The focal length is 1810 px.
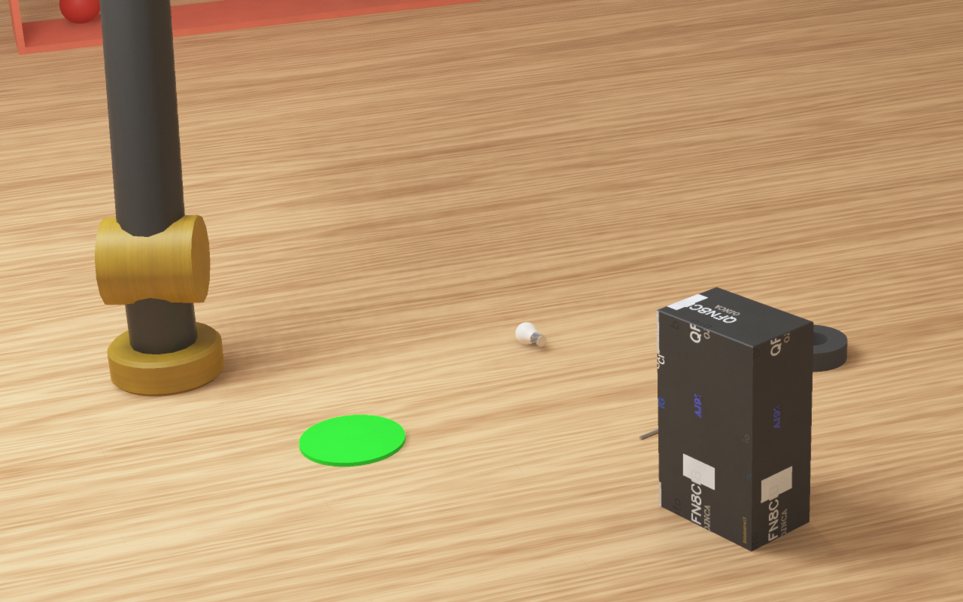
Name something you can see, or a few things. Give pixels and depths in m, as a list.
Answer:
- box (735, 416): 1.373 m

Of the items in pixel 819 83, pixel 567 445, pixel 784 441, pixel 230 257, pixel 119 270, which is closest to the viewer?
pixel 784 441

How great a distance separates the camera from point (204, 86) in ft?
9.03

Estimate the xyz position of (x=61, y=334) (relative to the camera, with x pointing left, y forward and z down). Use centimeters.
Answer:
(43.5, 187.5, 3.5)

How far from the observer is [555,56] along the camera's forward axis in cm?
281.2

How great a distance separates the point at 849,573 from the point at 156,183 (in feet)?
2.40

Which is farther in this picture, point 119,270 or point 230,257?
point 230,257

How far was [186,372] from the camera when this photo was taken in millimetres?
1718

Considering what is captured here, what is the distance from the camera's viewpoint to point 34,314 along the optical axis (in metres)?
1.93

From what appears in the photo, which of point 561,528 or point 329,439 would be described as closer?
point 561,528

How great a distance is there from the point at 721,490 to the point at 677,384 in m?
0.09

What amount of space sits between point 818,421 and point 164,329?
615 millimetres

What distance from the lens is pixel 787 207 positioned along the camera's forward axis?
2.12m

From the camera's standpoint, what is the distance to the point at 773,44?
110.78 inches

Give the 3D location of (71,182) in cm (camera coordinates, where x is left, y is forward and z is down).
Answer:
(53.1, 234.5, -15.3)

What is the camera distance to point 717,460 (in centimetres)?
140.4

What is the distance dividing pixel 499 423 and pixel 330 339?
0.27 metres

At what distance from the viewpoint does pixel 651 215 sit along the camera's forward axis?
83.46 inches
